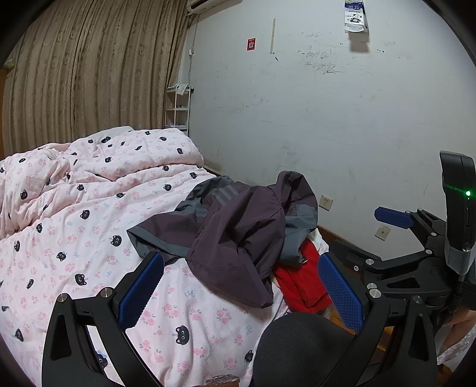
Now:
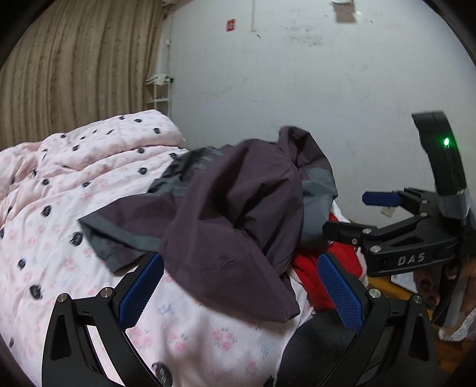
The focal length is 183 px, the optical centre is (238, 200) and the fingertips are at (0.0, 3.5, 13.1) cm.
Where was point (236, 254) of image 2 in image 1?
[237, 263]
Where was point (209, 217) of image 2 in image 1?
[224, 241]
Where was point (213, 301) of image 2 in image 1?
[220, 289]
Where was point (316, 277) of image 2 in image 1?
[291, 284]
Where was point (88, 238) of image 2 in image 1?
[134, 244]
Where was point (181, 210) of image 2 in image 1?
[205, 232]
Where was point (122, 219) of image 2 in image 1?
[158, 231]
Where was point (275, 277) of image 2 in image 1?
[259, 279]
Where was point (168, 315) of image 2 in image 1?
[190, 297]
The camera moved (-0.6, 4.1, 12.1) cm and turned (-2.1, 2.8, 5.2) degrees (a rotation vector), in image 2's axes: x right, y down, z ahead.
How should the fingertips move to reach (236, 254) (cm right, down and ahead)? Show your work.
Match in image 1: (237, 263)
Lens distortion: small
Without the rotation = (237, 263) rotated by (2.1, -2.8, -5.2) degrees = (233, 256)
Parallax in x = 233 - 236 = -3 px, too small to triangulate
Depth ≈ 13.3 cm
Right of the camera = (x - centre x) · depth / focal length = (236 - 238) · 13.3 / 183 = -0.1 cm
Down from the camera = (y - centre y) · depth / focal length = (254 - 200) · 13.3 / 183 = 3.9 cm
Offset = (right, down, depth) - fingertips = (-0.1, 3.9, 13.3) - (0.0, 3.5, 13.1) = (-0.1, 0.4, 0.2) cm
Is that point where the fingertips would close? yes
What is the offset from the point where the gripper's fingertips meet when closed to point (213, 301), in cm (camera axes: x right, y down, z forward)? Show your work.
Match in image 1: (220, 289)
Lens distortion: too large to triangulate
Depth ≈ 15.4 cm
Right of the camera ≈ -2.3 cm
Down from the camera ≈ 9.5 cm
Offset = (right, down, depth) - fingertips = (-2.3, 9.5, 15.4) - (0.0, 3.5, 13.1) = (-2.3, 6.0, 2.3) cm
Is that point where the fingertips would close? no
